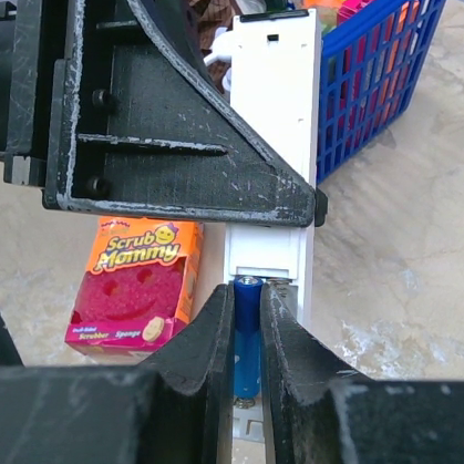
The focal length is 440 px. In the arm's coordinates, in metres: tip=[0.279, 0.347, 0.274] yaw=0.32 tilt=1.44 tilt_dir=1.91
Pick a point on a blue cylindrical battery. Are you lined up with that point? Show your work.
Blue cylindrical battery: pixel (247, 286)
Going straight down, the gripper lands at: (248, 294)
Error right in the picture ~ 0.000 m
Error up in the picture ~ 0.001 m
Picture right, in the arm's axes = (cos(yaw), sin(yaw)) = (cos(0.32), sin(0.32)) = (0.949, 0.315)
Picture up, in the arm's axes = (-sin(yaw), cos(yaw)) = (-0.315, 0.949)
Move = error right * picture right + error up * picture up = 0.000 * (0.949, 0.315) + 0.001 * (-0.315, 0.949) = (0.000, 0.001) m
Goal = tip + move = (0.279, 0.347) + (0.000, 0.001) = (0.279, 0.348) m
Length of the move = sqrt(0.000**2 + 0.001**2) = 0.001 m
Lined up (within 0.02 m)? 0.001 < 0.02, so yes
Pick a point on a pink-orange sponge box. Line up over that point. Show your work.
Pink-orange sponge box: pixel (136, 291)
Going straight down, the gripper lands at: (248, 294)
Error right in the picture ~ -0.146 m
Error up in the picture ~ 0.115 m
Picture right, in the arm's axes = (cos(yaw), sin(yaw)) = (cos(0.32), sin(0.32)) = (0.949, 0.315)
Picture up, in the arm's axes = (-sin(yaw), cos(yaw)) = (-0.315, 0.949)
Move = error right * picture right + error up * picture up = -0.146 * (0.949, 0.315) + 0.115 * (-0.315, 0.949) = (-0.175, 0.063) m
Goal = tip + move = (0.279, 0.347) + (-0.175, 0.063) = (0.104, 0.410) m
Length of the move = sqrt((-0.175)**2 + 0.063**2) = 0.186 m
Lined up to begin with (within 0.02 m)? 0.186 >= 0.02, so no
